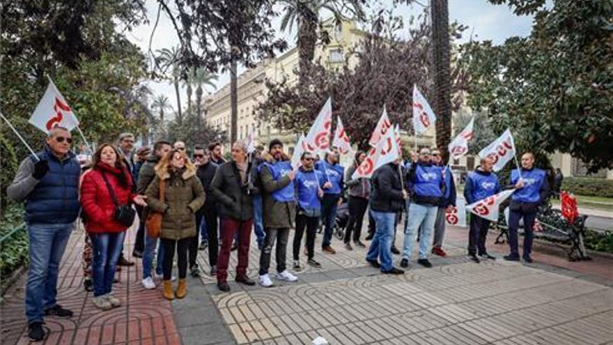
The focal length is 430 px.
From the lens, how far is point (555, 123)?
7465mm

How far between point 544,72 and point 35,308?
933cm

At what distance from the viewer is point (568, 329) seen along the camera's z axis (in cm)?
463

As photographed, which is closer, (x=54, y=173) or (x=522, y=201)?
(x=54, y=173)

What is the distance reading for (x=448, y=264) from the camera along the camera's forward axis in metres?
7.34

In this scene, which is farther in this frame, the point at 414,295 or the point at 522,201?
the point at 522,201

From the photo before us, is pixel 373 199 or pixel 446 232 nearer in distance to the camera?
pixel 373 199

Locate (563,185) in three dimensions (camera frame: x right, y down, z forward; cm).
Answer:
(1677, 86, 2769)

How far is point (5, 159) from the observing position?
780 centimetres

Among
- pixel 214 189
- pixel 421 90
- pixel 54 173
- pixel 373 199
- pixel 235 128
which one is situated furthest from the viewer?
pixel 235 128

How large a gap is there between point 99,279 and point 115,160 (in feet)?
4.45

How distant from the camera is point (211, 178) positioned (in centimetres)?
679

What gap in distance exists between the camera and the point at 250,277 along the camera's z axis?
629 cm

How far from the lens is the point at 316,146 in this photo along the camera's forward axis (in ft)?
22.7

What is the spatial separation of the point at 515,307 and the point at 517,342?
1111mm

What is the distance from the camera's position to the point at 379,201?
6523mm

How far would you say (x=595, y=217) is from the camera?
17141 millimetres

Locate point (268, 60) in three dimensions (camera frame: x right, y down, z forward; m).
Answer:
(-0.71, -2.09, 7.93)

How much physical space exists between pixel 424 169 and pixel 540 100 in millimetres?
3167

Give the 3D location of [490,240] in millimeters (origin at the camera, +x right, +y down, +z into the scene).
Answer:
(4227, 1556, 9789)

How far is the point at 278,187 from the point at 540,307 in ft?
11.9

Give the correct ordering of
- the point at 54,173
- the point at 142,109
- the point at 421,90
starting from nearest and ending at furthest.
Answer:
the point at 54,173 → the point at 421,90 → the point at 142,109

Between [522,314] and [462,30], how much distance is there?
16.1m
